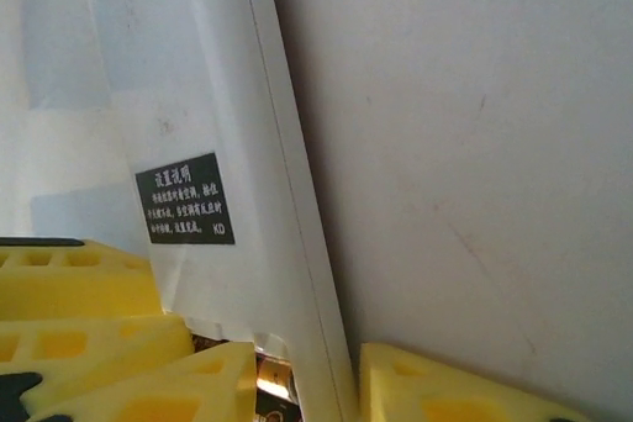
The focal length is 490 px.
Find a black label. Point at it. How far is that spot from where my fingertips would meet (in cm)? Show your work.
Where the fingertips would meet: pixel (308, 365), depth ≈ 9.4 cm
Black label: pixel (184, 201), depth ≈ 9.9 cm
Ahead = object depth − fingertip depth = 9.9 − 9.4 = 0.5 cm
Right of the fingertips ≈ -2.5 cm
Down from the fingertips ≈ -3.2 cm
Total distance = √(ahead² + right² + down²) = √(0.5² + (-2.5)² + (-3.2)²) = 4.1 cm
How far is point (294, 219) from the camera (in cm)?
8.8
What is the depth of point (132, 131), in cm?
11.0
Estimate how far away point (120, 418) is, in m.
0.066
